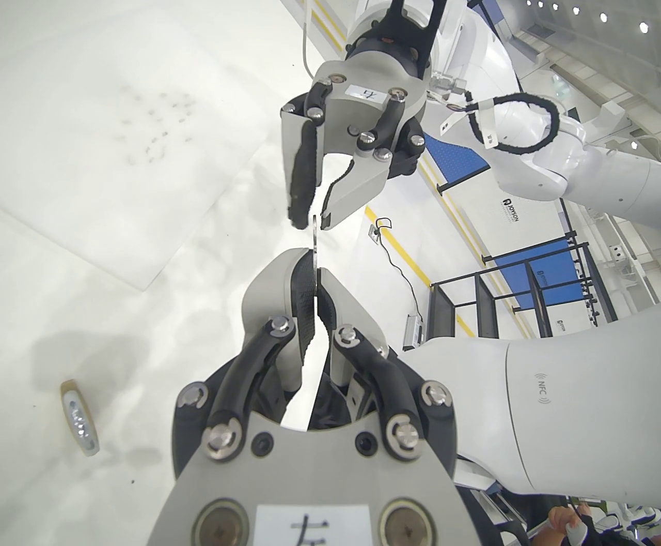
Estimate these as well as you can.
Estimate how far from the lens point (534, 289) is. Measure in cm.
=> Somewhere near 170.4 cm.
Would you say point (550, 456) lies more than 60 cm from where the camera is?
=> nope
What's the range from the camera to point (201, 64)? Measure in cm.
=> Roughly 29.6 cm.
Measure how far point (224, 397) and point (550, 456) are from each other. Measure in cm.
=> They're about 42.9 cm apart.
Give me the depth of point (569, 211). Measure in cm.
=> Depth: 326.6 cm.
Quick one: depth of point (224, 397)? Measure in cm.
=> That's 6.5 cm.
